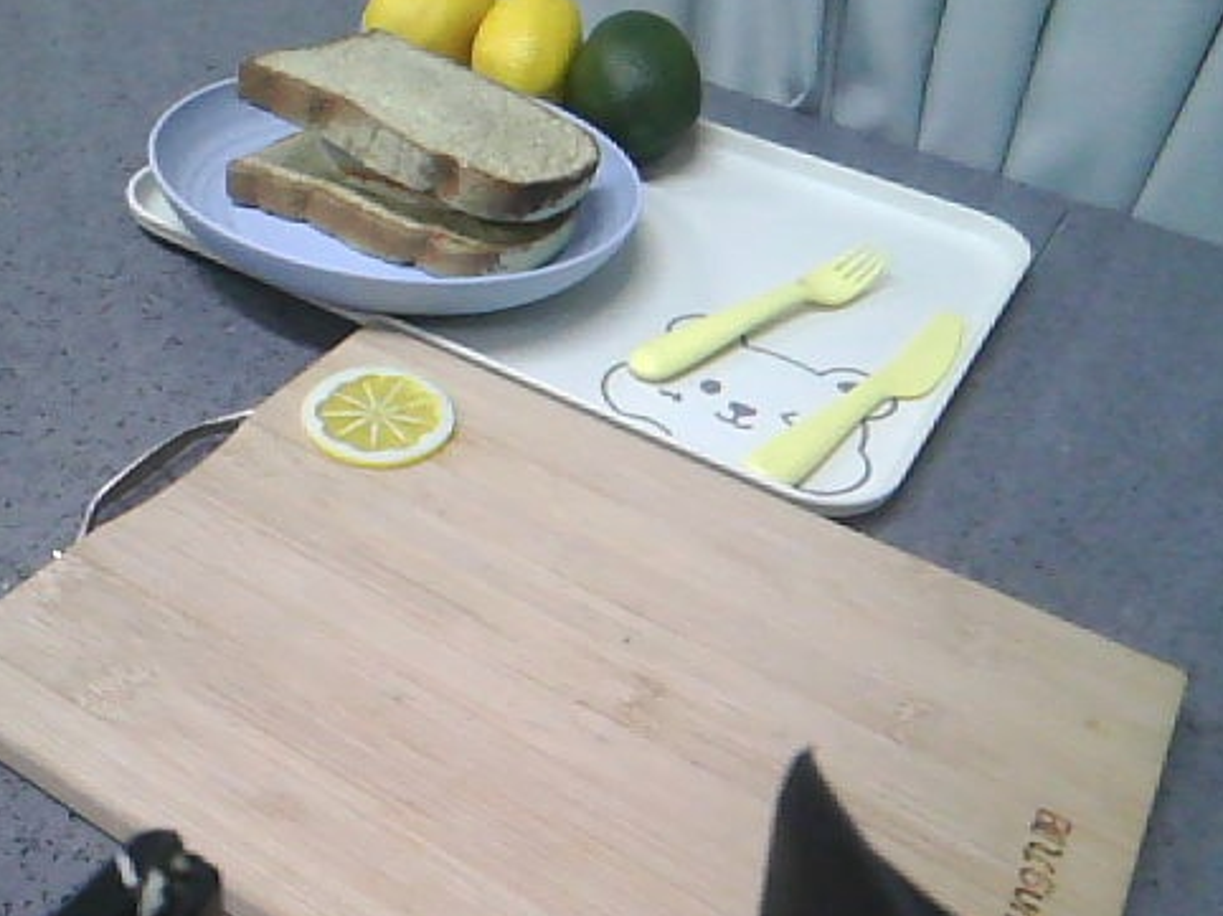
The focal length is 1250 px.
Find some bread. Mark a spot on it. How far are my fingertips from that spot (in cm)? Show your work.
Where the fingertips would meet: pixel (491, 912), depth ≈ 11.7 cm
Bread: pixel (435, 128), depth ≈ 53.6 cm
Ahead = object depth − fingertip depth = 53.6 − 11.7 = 41.9 cm
Right of the fingertips ≈ -1.3 cm
Down from the fingertips ≈ -22.1 cm
Distance = √(ahead² + right² + down²) = √(41.9² + (-1.3)² + (-22.1)²) = 47.4 cm
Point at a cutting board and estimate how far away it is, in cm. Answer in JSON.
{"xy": [475, 706], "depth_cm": 38.0}
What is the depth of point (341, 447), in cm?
45.8
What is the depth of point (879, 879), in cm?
9.6
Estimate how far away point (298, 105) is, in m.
0.539
